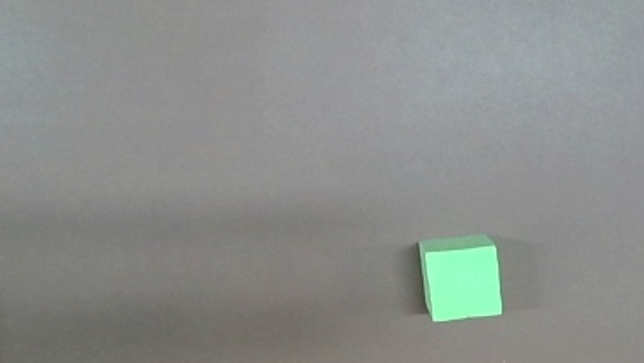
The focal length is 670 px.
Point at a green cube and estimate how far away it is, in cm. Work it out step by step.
Position in the image: (459, 264)
Edge pixels: (424, 281), (499, 273)
Apparent size = √((499 − 424)² + (281 − 273)²) = 75 px
Physical size ≈ 6.2 cm
Depth = focal length × physical size / apparent size = 670 × 6.2 / 75 = 55.4 cm
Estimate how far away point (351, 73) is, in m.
0.585
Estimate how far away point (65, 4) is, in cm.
57.0
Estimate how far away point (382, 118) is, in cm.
59.2
